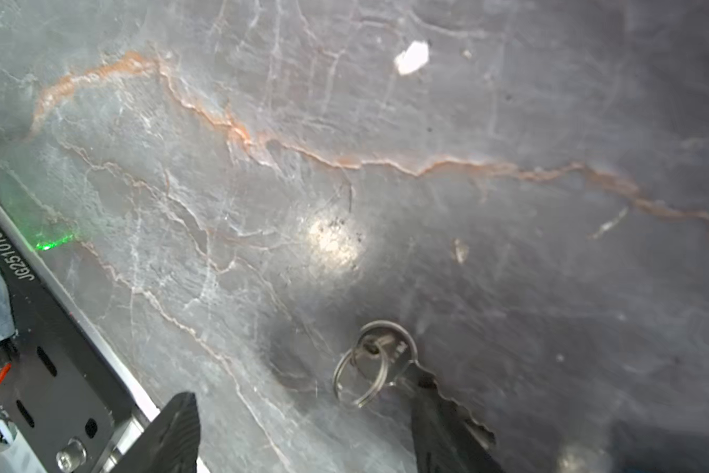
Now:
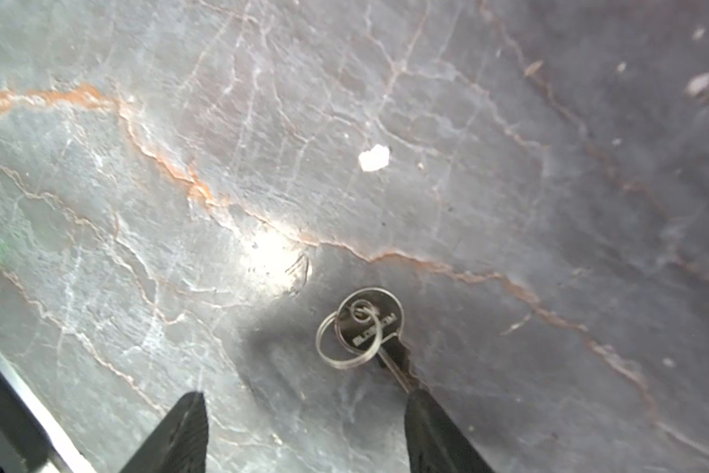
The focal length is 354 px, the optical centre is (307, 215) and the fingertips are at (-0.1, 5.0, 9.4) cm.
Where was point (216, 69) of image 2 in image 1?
[240, 4]
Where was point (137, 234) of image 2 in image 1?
[185, 187]
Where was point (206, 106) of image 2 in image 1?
[235, 44]
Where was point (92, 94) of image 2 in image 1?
[135, 59]
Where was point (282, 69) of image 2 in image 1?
out of view
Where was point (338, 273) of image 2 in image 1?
[384, 195]
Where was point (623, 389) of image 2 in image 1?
out of view
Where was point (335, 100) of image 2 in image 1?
[363, 3]
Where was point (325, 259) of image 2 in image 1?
[369, 181]
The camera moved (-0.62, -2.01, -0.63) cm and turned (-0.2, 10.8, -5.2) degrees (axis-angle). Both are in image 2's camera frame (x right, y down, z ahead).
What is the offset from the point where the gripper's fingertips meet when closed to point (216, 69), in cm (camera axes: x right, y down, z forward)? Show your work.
Same point in image 1: (240, 4)
Lens distortion: small
Without the rotation = (240, 4) rotated by (0.2, -10.8, 5.2) degrees = (188, -17)
Shift in y = -17 - 69 = -86 px
Pixels from centre = -17 - 215 = -232 px
Depth = (focal length * move down - pixels from centre * move ahead) / shift = (354 * (-2.01) - (-232) * (-0.63)) / (-86) = (-711.54 - 146.16) / (-86) = -857.7 / (-86) = 10.0 cm
Right of the camera: about -2.6 cm
Down from the camera: about -3.8 cm
From the fingertips = (right, down, depth) - fingertips = (-2.6, -3.8, 10.0) - (-0.1, 5.0, 9.4) = (-2.5, -8.8, 0.6) cm
Between the fingers? no
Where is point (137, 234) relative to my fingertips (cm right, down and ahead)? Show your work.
Same point in image 1: (185, 187)
Lens distortion: small
Without the rotation = (185, 187) rotated by (0.2, -10.8, 5.2) degrees = (108, 168)
Shift in y = 168 - 234 = -66 px
Pixels from centre = 168 - 215 = -47 px
Depth = (focal length * move down - pixels from centre * move ahead) / shift = (354 * (-2.01) - (-47) * (-0.63)) / (-66) = (-711.54 - 29.61) / (-66) = -741.15 / (-66) = 11.2 cm
Right of the camera = (x - centre x) * depth / focal length = (137 - 307) * 11.2 / 354 = -5.4 cm
Down from the camera = (y - centre y) * depth / focal length = (234 - 215) * 11.2 / 354 = 0.6 cm
From the fingertips = (right, down, depth) - fingertips = (-5.4, 0.6, 11.2) - (-0.1, 5.0, 9.4) = (-5.3, -4.4, 1.8) cm
Between the fingers? no
